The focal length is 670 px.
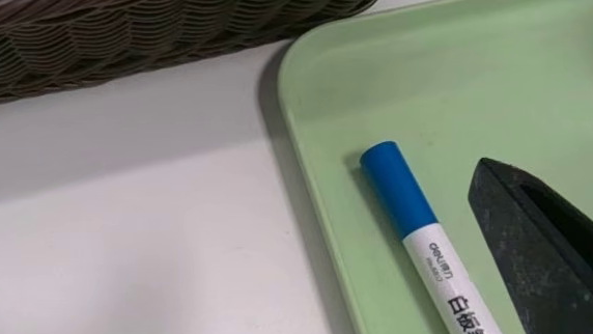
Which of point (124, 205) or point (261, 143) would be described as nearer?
point (124, 205)

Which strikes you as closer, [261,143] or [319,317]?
[319,317]

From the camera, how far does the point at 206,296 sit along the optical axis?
259mm

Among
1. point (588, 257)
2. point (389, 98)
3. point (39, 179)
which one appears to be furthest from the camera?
point (389, 98)

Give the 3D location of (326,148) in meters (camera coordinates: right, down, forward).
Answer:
(0.011, -0.007, 0.292)

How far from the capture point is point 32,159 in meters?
0.279

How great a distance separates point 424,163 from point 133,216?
12.3cm

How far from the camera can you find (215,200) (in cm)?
27.8

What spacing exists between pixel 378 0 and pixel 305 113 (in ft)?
0.244

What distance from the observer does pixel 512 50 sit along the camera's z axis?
32.6 centimetres

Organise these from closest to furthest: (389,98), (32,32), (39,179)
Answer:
(32,32) < (39,179) < (389,98)

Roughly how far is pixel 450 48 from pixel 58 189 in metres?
0.187

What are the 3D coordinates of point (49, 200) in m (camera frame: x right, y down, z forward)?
(-0.105, 0.014, 0.270)

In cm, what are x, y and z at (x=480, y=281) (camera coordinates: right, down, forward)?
(6.8, 4.4, 27.0)

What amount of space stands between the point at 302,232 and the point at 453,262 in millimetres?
58

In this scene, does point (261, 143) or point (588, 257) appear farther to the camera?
point (261, 143)

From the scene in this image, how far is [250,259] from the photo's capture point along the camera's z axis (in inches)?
10.56

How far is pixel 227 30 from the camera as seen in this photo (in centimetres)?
29.4

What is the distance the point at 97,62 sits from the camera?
0.279 metres

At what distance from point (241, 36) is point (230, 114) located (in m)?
0.035

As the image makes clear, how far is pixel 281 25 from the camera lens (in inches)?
11.94

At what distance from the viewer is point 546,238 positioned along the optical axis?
0.343ft

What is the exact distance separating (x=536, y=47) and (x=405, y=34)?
5.8 centimetres
